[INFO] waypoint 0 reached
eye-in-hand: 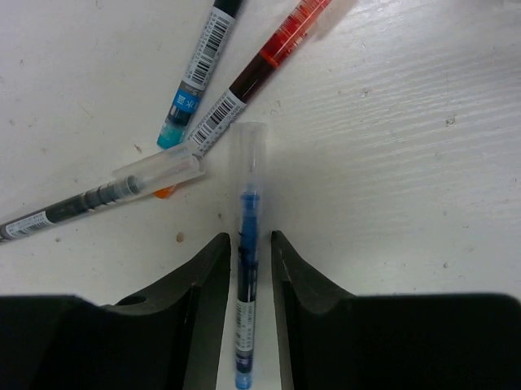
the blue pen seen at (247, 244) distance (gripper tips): 0.3cm.
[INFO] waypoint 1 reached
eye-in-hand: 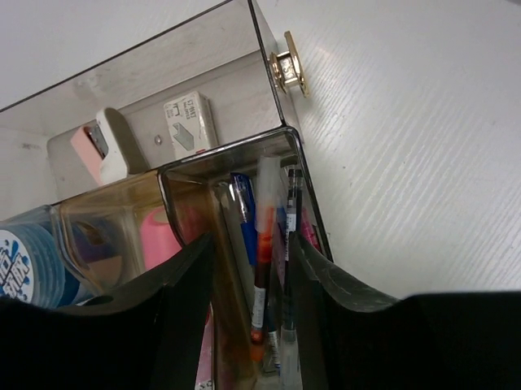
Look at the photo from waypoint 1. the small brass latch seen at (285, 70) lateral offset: 2.0cm to the right.
